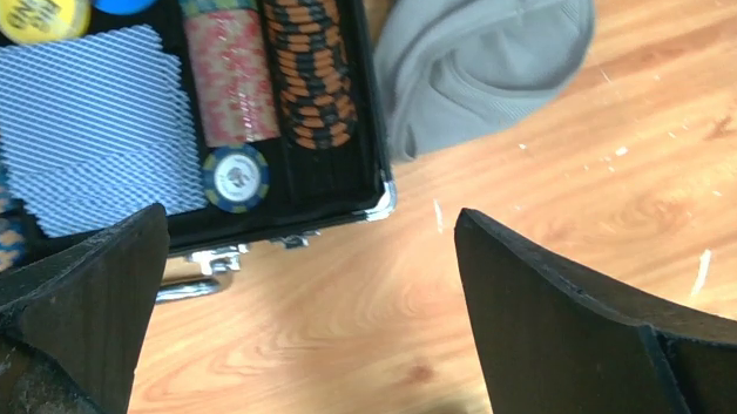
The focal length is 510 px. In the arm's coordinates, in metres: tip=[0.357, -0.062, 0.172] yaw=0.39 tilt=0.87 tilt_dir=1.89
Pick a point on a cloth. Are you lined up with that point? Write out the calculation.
Cloth: at (487, 33)
Going straight down, the gripper lands at: (289, 182)
Error right in the picture ≈ 0.117 m
Error up in the picture ≈ 0.089 m
Picture right, in the arm's axes = (cos(yaw), sin(yaw)) = (cos(0.39), sin(0.39)) = (0.925, 0.380)
Picture up, in the arm's axes = (-sin(yaw), cos(yaw)) = (-0.380, 0.925)
Move = error right × picture right + error up × picture up = 0.117 × (0.925, 0.380) + 0.089 × (-0.380, 0.925) = (0.074, 0.127) m
Goal = tip + move = (0.357, -0.062) + (0.074, 0.127) = (0.431, 0.065) m
Length of the move = √(0.074² + 0.127²) = 0.147 m
Lined up (within 0.02 m)? 0.147 ≥ 0.02, so no
